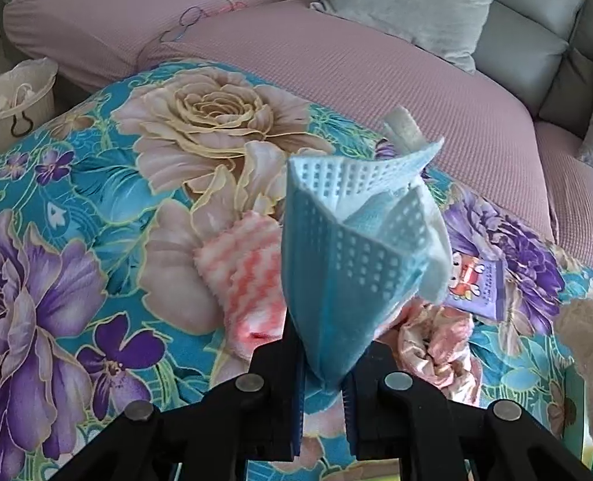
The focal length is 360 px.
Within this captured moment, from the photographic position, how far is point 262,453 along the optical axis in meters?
0.066

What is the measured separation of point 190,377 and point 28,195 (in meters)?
0.223

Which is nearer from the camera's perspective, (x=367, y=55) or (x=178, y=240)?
(x=178, y=240)

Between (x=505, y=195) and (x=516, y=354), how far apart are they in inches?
9.88

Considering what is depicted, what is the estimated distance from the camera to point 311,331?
8.3 cm

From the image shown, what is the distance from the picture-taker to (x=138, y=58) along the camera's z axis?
57.0 centimetres

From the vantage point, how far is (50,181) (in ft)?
0.899

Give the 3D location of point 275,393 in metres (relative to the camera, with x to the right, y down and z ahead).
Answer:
(-0.005, 0.035, 0.077)

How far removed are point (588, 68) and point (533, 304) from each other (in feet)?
2.734

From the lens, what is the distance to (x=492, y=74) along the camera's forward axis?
751 millimetres

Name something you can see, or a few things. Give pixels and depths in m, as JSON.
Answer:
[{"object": "pink ruffled cloth", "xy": [435, 341], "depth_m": 0.236}, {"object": "purple wipes packet", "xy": [478, 283], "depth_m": 0.294}, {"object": "flower-print worktop", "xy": [29, 242], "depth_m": 0.238}, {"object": "blue face mask", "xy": [354, 254], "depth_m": 0.069}]

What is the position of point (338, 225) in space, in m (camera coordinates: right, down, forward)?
(0.008, -0.003, 0.069)

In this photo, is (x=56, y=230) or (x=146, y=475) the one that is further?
(x=56, y=230)

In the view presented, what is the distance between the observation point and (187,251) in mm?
272

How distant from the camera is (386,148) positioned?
421 mm

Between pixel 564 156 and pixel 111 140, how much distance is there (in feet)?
2.773

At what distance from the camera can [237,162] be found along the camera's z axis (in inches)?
13.38

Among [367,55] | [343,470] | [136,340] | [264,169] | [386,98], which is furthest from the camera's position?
[367,55]
